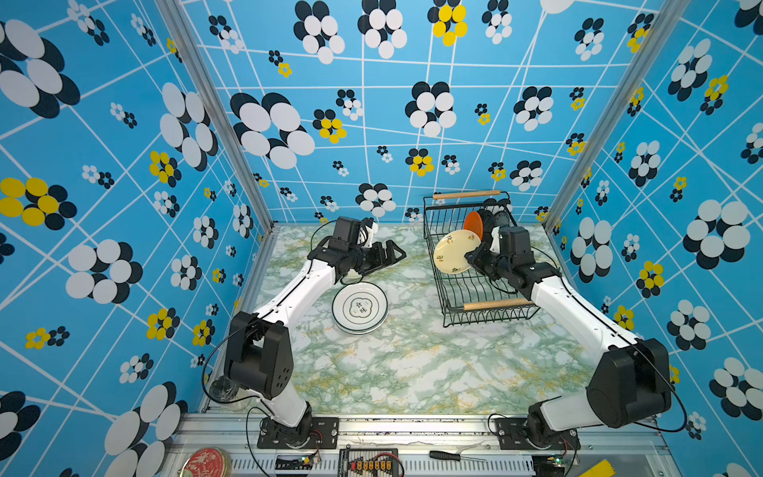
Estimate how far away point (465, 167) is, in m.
1.072
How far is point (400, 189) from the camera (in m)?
1.143
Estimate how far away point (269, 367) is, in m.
0.454
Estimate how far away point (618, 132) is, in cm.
88.4
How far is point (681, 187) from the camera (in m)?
0.699
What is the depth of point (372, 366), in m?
0.864
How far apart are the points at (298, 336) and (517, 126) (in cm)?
96.8
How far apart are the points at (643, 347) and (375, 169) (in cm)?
88.4
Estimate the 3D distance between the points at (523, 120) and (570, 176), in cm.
30.7
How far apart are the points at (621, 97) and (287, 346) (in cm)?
108.0
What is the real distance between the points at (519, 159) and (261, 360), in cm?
101.2
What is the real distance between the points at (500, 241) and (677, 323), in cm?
48.1
